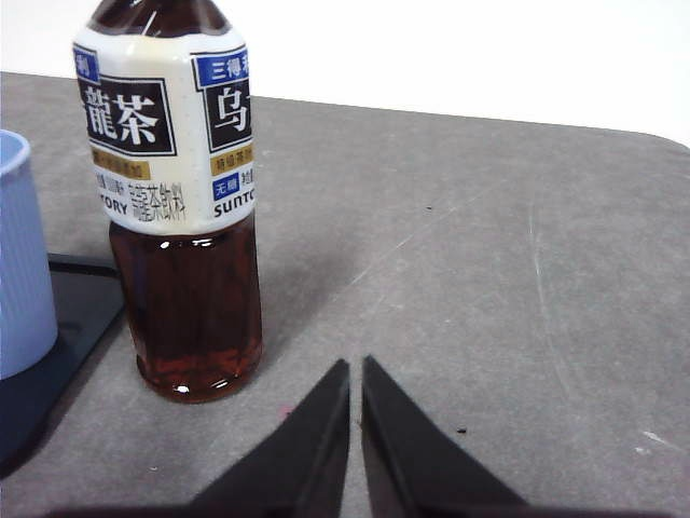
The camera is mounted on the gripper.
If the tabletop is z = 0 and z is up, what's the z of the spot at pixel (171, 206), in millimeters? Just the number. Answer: 112
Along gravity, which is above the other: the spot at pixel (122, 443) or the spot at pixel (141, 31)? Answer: spot at pixel (141, 31)
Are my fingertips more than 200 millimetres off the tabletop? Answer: no
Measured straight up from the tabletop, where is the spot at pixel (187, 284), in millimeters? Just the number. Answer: 74
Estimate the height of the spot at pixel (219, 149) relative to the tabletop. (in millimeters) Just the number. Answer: 132
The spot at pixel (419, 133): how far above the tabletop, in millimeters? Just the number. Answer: 0
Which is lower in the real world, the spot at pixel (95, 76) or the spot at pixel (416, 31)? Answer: spot at pixel (416, 31)
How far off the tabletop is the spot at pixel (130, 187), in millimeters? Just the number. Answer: 119
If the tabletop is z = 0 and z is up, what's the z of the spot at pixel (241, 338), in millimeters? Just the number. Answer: 34
